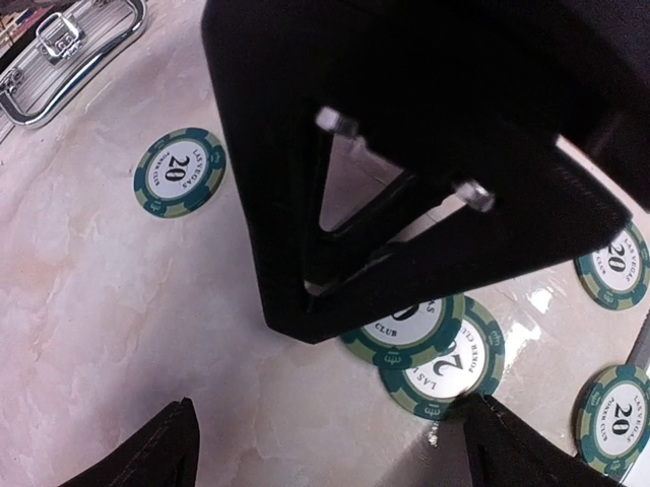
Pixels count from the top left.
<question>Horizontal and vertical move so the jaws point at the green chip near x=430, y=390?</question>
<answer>3.0 centimeters right / 0.3 centimeters up</answer>
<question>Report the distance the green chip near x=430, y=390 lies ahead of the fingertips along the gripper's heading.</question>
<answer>approx. 0.8 centimeters</answer>
